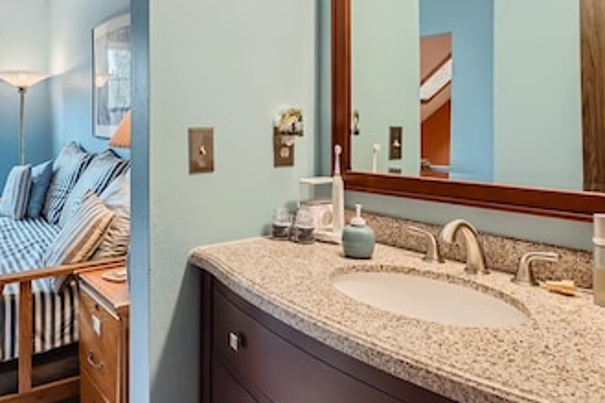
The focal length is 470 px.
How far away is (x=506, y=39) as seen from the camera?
122 centimetres

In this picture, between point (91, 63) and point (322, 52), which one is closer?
point (322, 52)

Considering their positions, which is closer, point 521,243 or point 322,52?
point 521,243

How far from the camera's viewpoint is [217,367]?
1278 millimetres

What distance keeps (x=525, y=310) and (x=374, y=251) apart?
437 mm

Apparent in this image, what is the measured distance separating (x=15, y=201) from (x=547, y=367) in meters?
3.67

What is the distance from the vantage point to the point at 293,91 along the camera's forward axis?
4.98ft

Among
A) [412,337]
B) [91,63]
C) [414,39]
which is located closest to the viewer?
[412,337]

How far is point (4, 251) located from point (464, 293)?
8.08 feet

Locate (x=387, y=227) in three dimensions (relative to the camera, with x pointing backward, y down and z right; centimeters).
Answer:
(-146, 6, 23)

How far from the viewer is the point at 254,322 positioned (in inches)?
43.2

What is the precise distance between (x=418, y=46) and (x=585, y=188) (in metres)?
0.55

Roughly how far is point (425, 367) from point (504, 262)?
57cm

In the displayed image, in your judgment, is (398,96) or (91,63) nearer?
(398,96)

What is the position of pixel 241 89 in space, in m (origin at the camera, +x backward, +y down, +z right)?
(-1.36, -0.34, -0.19)

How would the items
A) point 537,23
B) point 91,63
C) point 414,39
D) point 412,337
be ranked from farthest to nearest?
1. point 91,63
2. point 414,39
3. point 537,23
4. point 412,337

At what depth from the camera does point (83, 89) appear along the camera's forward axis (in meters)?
3.61

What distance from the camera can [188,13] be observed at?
120cm

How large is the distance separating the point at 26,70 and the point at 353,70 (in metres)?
3.82

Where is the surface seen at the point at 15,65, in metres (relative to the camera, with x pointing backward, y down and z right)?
(-3.97, -1.30, -2.76)

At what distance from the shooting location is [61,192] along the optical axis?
3.20 m

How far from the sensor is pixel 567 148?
1160 millimetres

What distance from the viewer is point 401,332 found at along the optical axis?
2.78 ft
